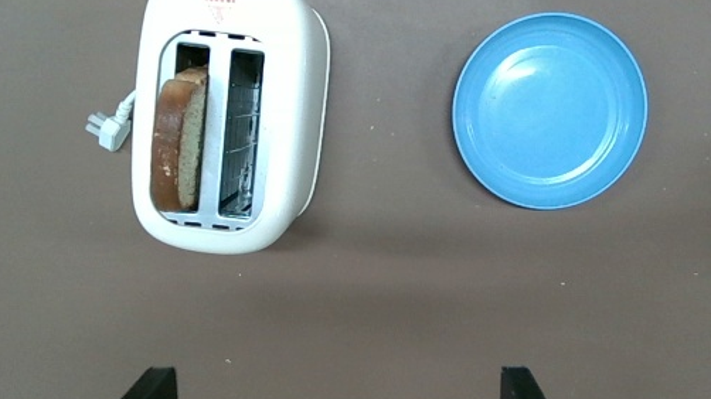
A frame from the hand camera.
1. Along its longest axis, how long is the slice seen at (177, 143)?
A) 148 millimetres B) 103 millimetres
B) 103 millimetres
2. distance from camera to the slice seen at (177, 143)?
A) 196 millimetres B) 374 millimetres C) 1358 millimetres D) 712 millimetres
B) 374 millimetres
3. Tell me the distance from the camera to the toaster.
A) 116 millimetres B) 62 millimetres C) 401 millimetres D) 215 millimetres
C) 401 millimetres
